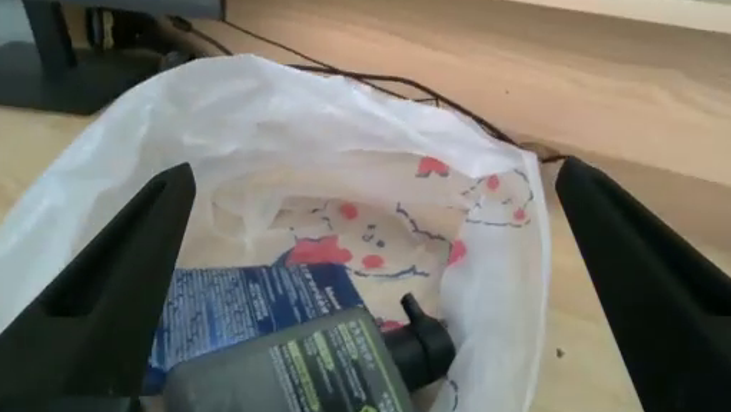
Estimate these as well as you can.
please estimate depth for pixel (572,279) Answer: 35.6 centimetres
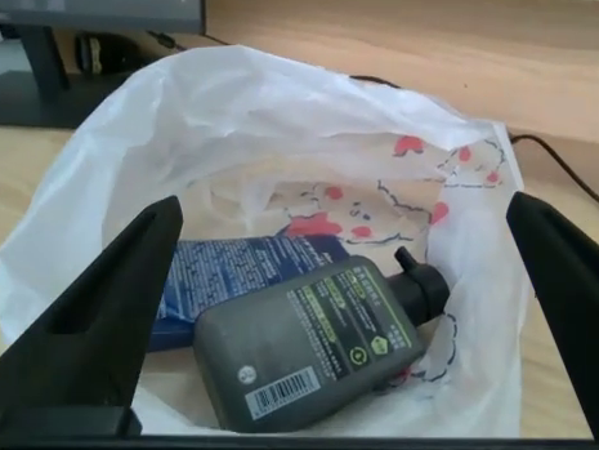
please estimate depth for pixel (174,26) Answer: 50.2 centimetres
